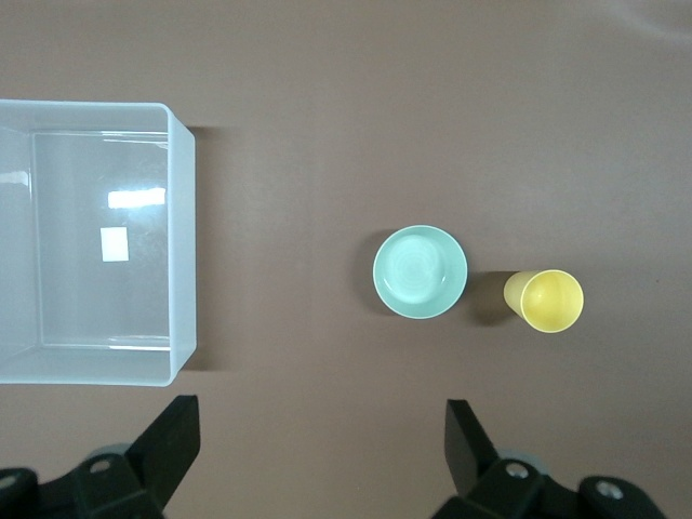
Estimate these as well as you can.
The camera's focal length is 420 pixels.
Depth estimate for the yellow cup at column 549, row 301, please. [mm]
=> Judging by eye, the yellow cup at column 549, row 301 is 523 mm from the camera.
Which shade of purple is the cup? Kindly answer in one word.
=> Yellow
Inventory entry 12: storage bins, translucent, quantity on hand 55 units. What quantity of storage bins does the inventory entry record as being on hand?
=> The entry records 55 units on hand.
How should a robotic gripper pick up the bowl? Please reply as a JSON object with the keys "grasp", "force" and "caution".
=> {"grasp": "Pinch one side of the rim, with one finger inside and one outside", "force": "Gentle but firm", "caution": "Keep it level and avoid striking the neighbouring object"}
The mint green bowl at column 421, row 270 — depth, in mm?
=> Relative to the camera, the mint green bowl at column 421, row 270 sits at a depth of 578 mm.
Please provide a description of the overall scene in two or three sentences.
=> A translucent rectangular bin, a mint green bowl and a yellow cup rest on a plain brownish surface. The bin is at the left, while the bowl and cup are to its right. Two black gripper fingers are visible along the bottom edge of the photo.
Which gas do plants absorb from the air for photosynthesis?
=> Plants absorb carbon dioxide from the air for photosynthesis.
